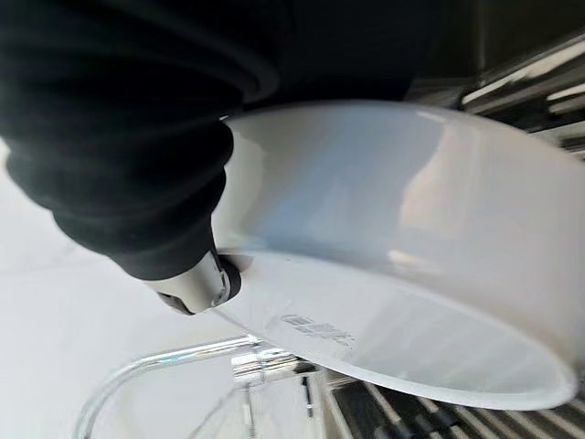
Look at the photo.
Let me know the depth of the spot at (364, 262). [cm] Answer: About 7.8 centimetres
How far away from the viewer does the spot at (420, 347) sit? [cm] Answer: About 14.7 centimetres
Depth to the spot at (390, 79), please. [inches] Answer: About 3.0 inches
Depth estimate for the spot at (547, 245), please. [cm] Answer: About 7.6 centimetres
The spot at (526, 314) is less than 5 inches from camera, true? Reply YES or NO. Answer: YES
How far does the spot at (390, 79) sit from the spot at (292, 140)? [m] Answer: About 0.030 metres
